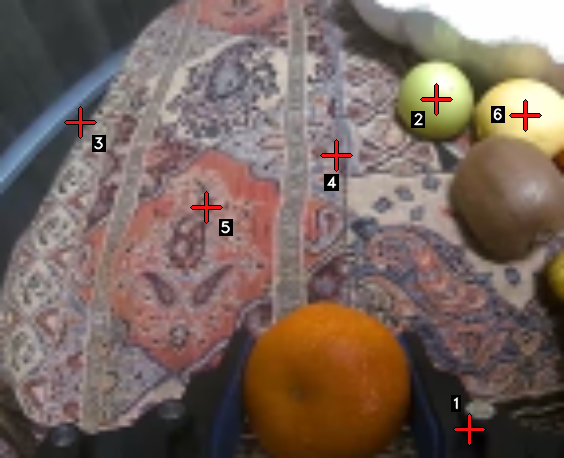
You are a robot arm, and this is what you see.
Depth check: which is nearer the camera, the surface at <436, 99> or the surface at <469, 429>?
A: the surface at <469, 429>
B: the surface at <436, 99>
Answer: A
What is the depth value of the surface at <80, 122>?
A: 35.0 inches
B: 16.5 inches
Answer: B
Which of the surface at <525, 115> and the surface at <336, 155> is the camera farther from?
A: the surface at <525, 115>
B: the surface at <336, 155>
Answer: B
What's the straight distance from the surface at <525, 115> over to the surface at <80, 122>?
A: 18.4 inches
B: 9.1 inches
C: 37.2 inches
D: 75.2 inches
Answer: A
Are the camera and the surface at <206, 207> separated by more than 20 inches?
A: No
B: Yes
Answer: A
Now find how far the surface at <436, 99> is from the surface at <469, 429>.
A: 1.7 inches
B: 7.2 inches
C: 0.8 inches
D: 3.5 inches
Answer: B
